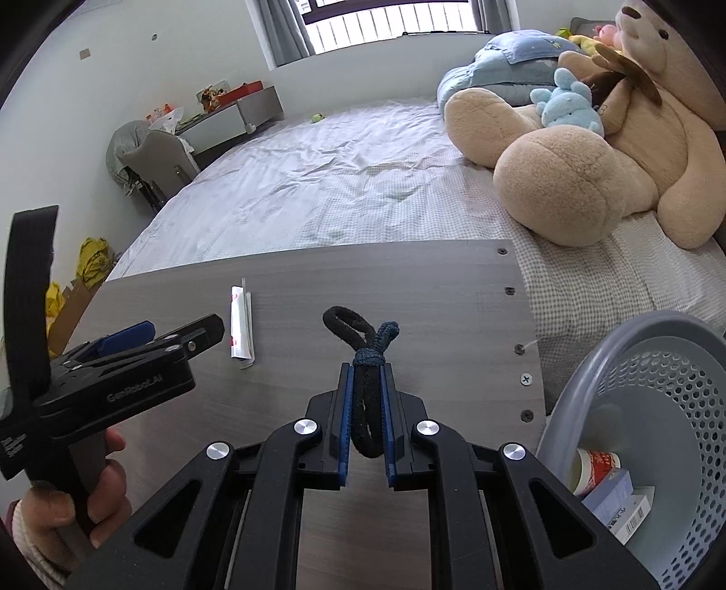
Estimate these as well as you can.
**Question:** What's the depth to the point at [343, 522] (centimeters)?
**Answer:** 12.3 centimeters

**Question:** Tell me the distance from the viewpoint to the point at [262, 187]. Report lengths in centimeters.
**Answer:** 69.0 centimeters

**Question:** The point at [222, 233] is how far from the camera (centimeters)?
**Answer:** 57.3 centimeters

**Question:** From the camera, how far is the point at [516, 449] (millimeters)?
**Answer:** 62 millimeters

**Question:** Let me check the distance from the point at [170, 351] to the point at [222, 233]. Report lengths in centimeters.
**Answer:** 57.4 centimeters

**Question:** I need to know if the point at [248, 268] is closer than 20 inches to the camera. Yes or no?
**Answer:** yes

